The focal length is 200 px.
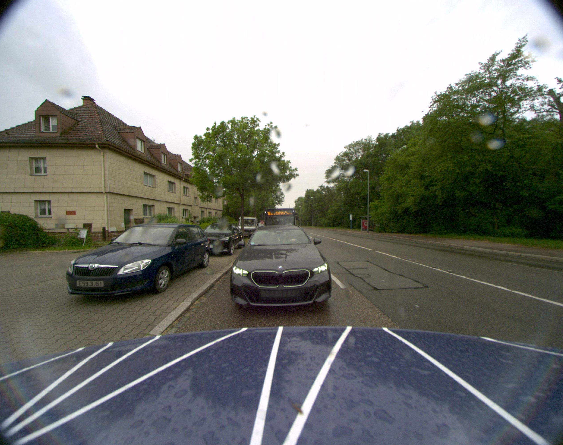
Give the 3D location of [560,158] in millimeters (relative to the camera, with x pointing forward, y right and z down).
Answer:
(11595, 15861, -3617)

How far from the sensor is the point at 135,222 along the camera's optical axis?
15.3 metres

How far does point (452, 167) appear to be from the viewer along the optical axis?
1410 centimetres

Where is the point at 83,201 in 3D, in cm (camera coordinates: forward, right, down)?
(1287, -1255, -131)

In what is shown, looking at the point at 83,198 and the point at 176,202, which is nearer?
the point at 83,198

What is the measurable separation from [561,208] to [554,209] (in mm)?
253

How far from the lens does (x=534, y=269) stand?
7189 mm

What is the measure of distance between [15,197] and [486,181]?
31.4m

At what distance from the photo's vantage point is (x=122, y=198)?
14158mm

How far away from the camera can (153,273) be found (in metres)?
4.00

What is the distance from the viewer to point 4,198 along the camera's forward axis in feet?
41.6

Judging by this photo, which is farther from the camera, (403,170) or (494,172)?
(403,170)

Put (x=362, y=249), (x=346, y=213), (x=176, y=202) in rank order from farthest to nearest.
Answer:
1. (x=346, y=213)
2. (x=176, y=202)
3. (x=362, y=249)

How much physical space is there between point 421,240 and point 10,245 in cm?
2834

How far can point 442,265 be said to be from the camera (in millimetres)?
7194

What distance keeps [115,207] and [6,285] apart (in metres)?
9.71

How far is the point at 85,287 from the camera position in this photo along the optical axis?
11.1ft

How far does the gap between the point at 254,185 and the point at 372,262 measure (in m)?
10.0

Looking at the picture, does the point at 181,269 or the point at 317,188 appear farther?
the point at 317,188

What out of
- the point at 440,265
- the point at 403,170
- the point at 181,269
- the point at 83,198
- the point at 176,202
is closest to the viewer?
the point at 181,269

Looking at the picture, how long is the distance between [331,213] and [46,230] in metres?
55.4

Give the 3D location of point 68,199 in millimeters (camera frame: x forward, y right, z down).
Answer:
(12813, -13413, -1461)

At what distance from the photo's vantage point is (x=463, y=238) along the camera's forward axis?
1740cm
